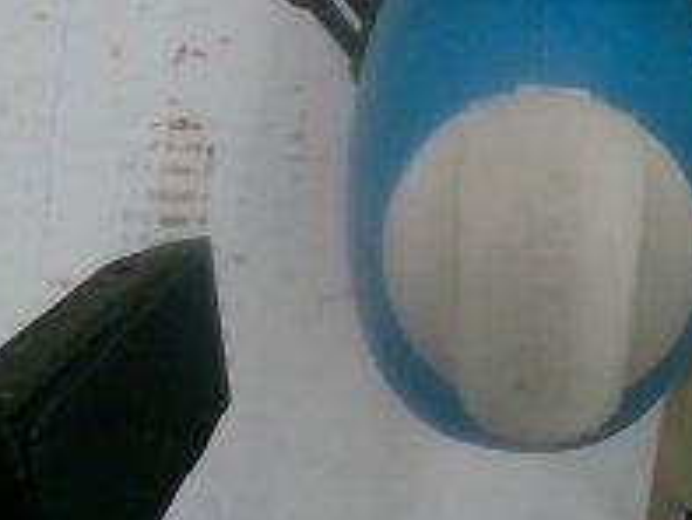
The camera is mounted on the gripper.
viewer distance to the cap seen at (542, 265) = 2.8 inches
z offset pixel (237, 405) from the bottle seen at (532, 26) = 11.5 inches
pixel (405, 1) to pixel (658, 293) depth separation = 1.3 inches
pixel (216, 202) vs pixel (131, 500) depth delta = 11.5 inches
camera-to-pixel (409, 216) distance = 3.3 inches
straight-line distance the bottle seen at (532, 26) to the cap seen at (542, 265) = 1.4 inches
pixel (72, 72) camera range = 15.0 inches
3D distance between pixel (658, 293) and pixel (237, 405) = 12.8 inches
